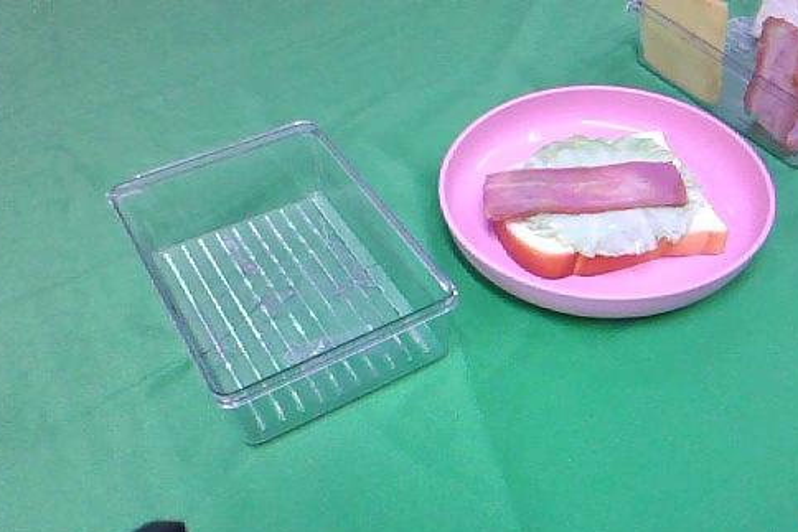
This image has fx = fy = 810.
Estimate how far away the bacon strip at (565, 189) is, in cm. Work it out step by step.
Actual span ≈ 12.4 cm
Opposite edges: (485, 196), (681, 180)
Span in pixels = √((681 - 485)² + (196 - 180)²) = 197 px
Depth = focal length × actual span / span in pixels = 810 × 12.4 / 197 = 51.0 cm
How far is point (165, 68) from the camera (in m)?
0.656
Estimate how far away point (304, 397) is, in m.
0.422
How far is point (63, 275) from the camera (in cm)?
50.6
